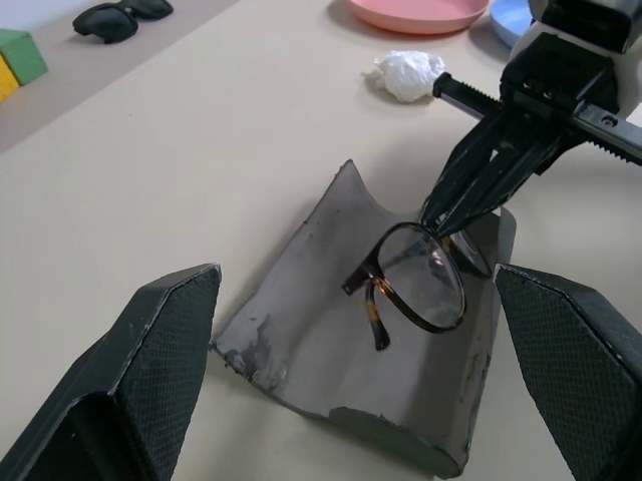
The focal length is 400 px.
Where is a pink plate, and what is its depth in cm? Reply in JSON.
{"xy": [411, 22], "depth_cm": 44.5}
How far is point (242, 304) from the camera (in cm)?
20.3
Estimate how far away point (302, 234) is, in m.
0.240
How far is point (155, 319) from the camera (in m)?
0.068
